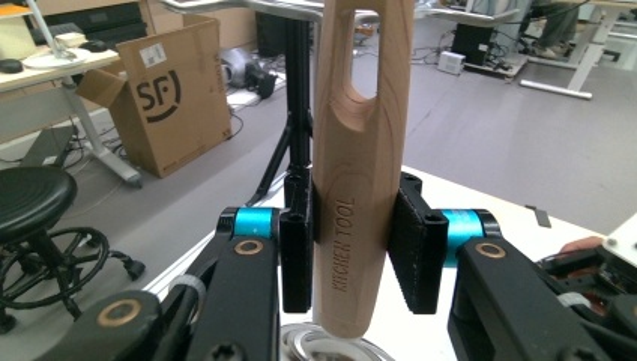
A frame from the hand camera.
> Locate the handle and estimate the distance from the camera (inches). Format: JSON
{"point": [361, 151], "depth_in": 3}
